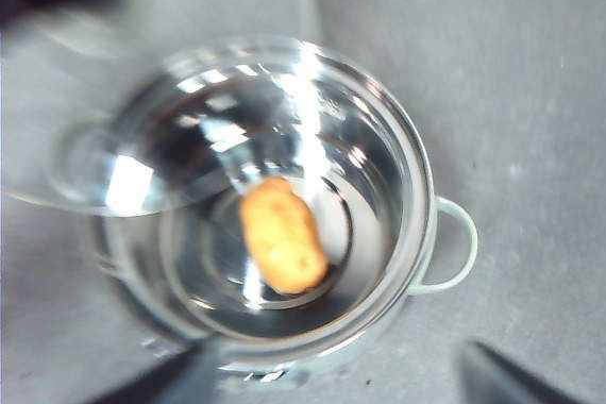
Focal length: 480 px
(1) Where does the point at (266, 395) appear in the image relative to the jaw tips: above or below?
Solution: below
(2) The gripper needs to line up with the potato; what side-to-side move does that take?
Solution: 4.8 cm to the left
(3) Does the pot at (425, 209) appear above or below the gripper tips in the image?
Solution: above
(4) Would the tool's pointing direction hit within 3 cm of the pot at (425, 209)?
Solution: no
